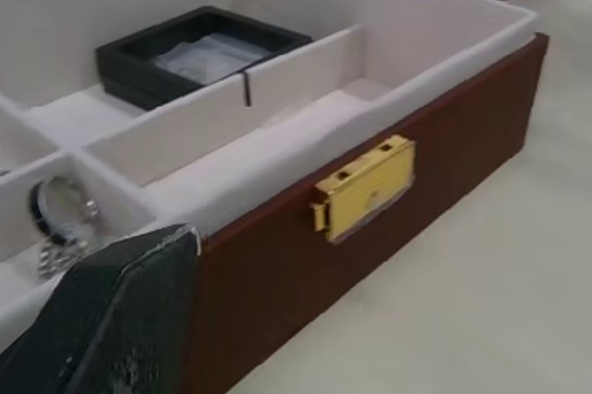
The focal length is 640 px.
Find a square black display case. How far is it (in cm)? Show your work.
Pixel: (207, 46)
Edge pixels: (103, 87), (263, 23)
Size in the image = √((263 − 103)² + (87 − 23)²) = 172 px
Physical size ≈ 7.7 cm
Distance from the camera = focal length × physical size / size in the image = 640 × 7.7 / 172 = 28.7 cm
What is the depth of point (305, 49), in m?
0.262
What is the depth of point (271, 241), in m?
0.153
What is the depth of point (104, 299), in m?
0.071
